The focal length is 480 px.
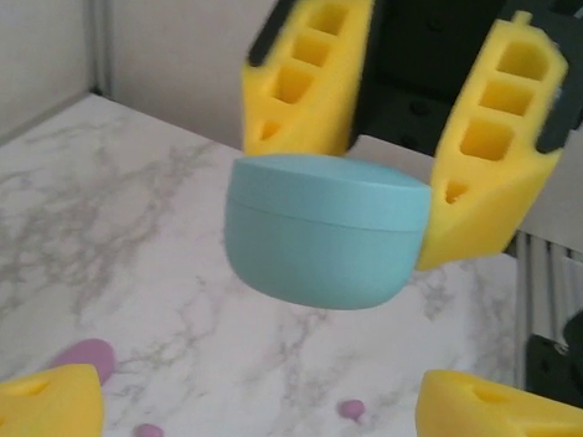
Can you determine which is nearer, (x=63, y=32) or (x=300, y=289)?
(x=300, y=289)

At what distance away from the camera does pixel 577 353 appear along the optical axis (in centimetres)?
43.5

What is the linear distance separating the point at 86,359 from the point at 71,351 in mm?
17

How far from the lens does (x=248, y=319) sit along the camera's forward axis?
1.663 ft

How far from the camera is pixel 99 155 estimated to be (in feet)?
2.187

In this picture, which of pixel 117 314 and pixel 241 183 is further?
pixel 117 314

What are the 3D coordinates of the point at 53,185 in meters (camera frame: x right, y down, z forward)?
(-0.305, -0.042, 0.600)

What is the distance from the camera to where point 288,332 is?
1.658 ft

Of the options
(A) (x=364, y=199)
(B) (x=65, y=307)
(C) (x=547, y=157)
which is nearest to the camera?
(A) (x=364, y=199)

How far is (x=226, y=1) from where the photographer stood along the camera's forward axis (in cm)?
70.7

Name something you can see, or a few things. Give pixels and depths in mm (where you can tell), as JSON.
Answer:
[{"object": "teal oval charging case", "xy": [326, 230], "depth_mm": 81}, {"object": "purple oval case", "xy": [84, 356]}]

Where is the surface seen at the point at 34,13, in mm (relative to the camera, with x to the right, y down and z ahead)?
(-360, -287, 661)

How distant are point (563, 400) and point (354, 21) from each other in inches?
18.51

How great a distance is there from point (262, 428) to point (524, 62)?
376 millimetres

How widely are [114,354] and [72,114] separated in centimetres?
44.5

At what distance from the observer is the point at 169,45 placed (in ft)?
2.543

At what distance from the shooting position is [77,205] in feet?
1.909

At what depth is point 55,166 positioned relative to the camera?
2.063 feet
